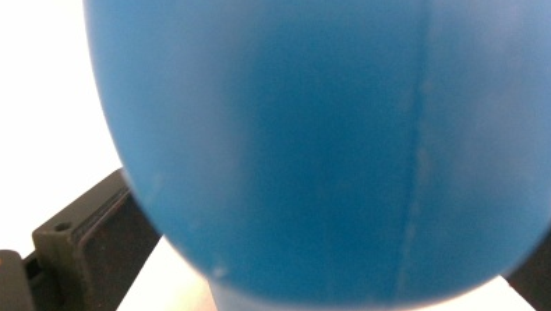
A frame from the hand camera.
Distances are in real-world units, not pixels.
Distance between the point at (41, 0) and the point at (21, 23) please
41 millimetres.
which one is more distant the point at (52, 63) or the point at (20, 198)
The point at (52, 63).
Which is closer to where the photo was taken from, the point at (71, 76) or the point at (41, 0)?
The point at (71, 76).
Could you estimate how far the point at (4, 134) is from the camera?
204 millimetres.
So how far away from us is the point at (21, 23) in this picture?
278 millimetres.
